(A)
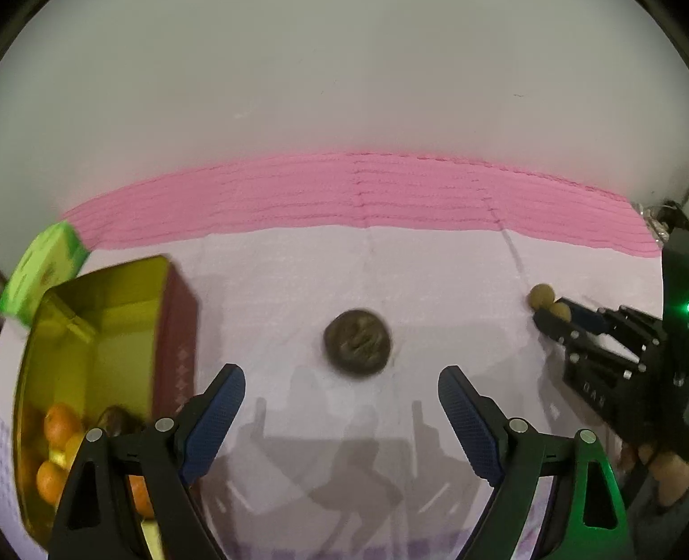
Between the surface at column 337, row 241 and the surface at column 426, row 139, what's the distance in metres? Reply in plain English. They're about 0.223 meters apart.
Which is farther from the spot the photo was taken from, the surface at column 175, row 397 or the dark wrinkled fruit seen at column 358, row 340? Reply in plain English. That's the dark wrinkled fruit seen at column 358, row 340.
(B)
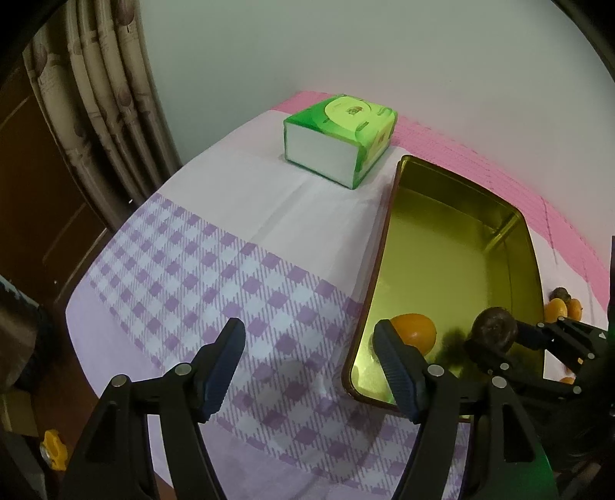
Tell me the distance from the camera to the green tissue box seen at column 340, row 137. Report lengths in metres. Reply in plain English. Around 0.214 meters.
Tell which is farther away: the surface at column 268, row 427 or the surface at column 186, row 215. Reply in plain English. The more distant is the surface at column 186, row 215.
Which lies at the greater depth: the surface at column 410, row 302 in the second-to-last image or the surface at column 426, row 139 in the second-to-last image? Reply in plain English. The surface at column 426, row 139 in the second-to-last image, it's more distant.
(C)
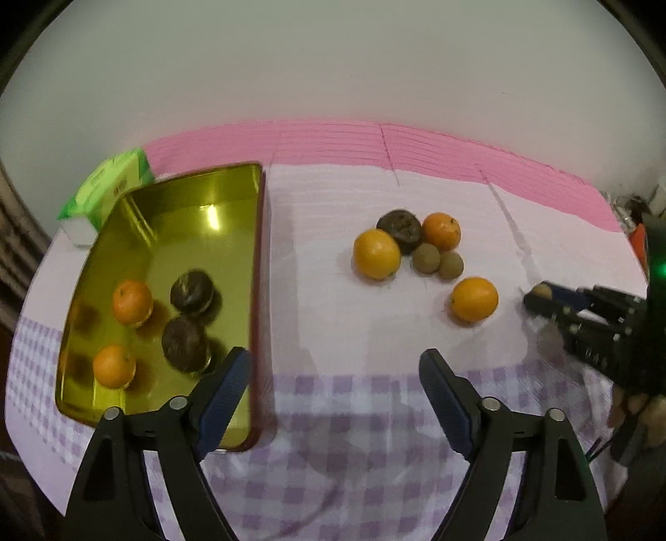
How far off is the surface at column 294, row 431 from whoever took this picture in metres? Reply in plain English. Depth: 0.145 meters.
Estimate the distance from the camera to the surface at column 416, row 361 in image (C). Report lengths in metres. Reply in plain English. About 0.173 meters.
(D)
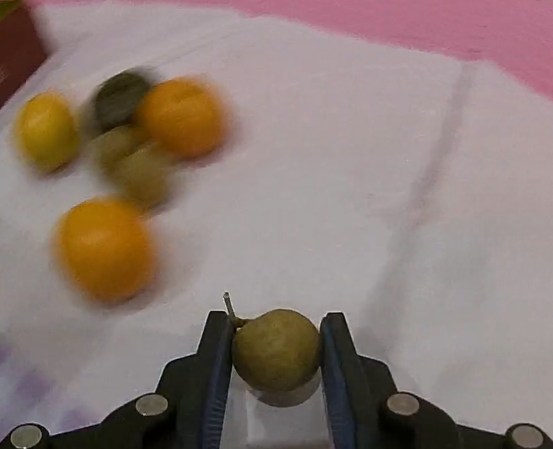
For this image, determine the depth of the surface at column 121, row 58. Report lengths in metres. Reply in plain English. It's roughly 0.252 meters from the lens.
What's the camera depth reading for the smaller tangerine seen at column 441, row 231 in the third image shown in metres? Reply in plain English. Estimated at 0.210 meters.
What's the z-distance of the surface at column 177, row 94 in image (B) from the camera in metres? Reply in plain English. Around 0.585 meters.
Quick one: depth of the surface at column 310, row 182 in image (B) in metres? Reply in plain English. It's roughly 0.259 meters from the lens.
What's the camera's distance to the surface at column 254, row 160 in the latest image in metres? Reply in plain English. That's 0.188 meters.
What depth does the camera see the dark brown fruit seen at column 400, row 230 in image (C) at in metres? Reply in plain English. Depth: 0.214 meters.
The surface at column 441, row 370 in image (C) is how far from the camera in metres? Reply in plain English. 0.088 meters.
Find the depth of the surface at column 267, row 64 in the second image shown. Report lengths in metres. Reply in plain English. I'd say 0.408 meters.
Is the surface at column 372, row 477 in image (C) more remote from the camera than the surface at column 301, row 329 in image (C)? no
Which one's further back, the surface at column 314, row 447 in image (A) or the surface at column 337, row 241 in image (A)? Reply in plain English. The surface at column 337, row 241 in image (A) is more distant.
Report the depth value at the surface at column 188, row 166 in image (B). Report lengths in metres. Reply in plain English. Close to 0.272 meters.
